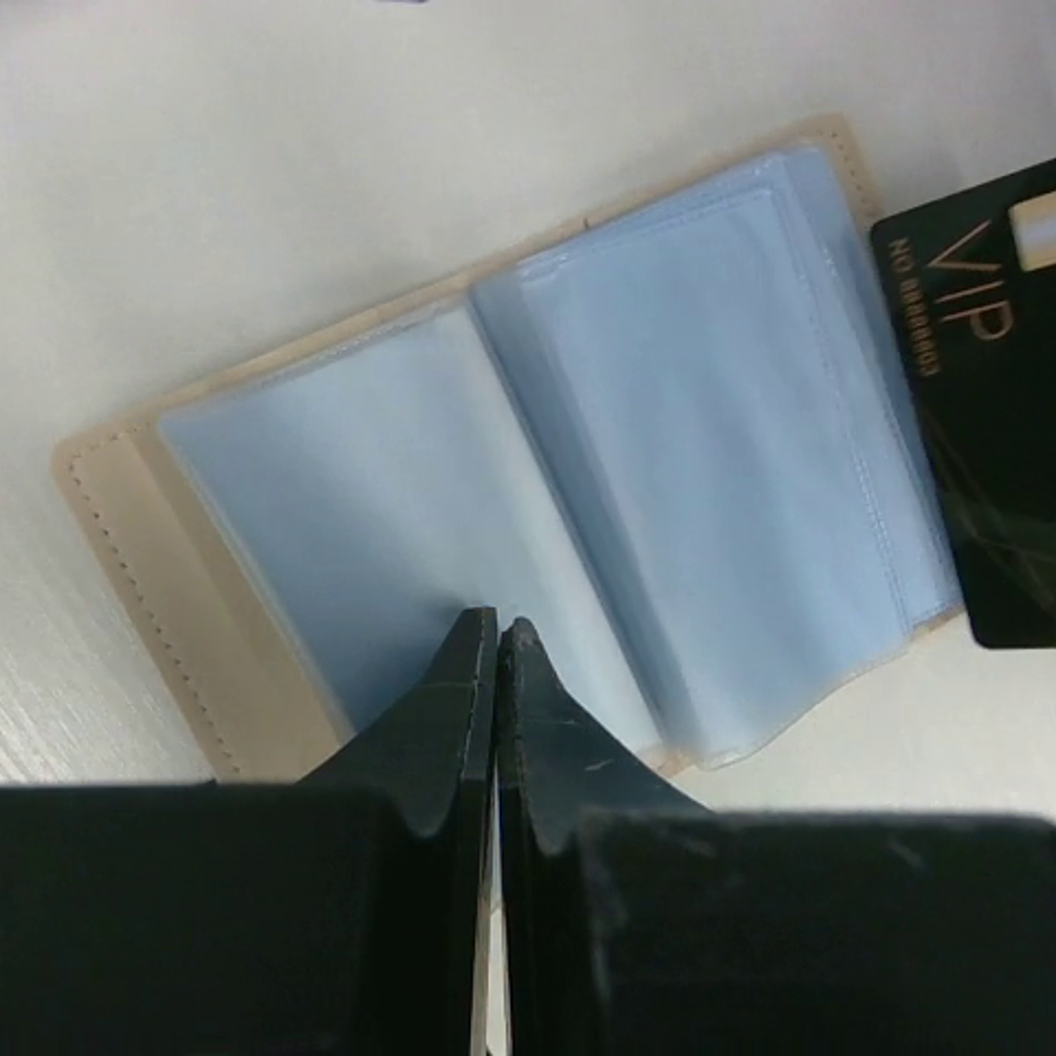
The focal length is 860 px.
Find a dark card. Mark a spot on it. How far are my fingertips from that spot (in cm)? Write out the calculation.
Where the fingertips would meet: pixel (494, 640), depth ≈ 14.9 cm
Dark card: pixel (1032, 284), depth ≈ 14.1 cm
Ahead = object depth - fingertip depth = 14.1 - 14.9 = -0.8 cm
Right of the fingertips ≈ 9.0 cm
Down from the fingertips ≈ -6.0 cm
Distance = √(ahead² + right² + down²) = √((-0.8)² + 9.0² + (-6.0)²) = 10.8 cm
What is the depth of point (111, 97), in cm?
14.4
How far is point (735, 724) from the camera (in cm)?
16.0
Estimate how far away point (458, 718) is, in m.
0.097
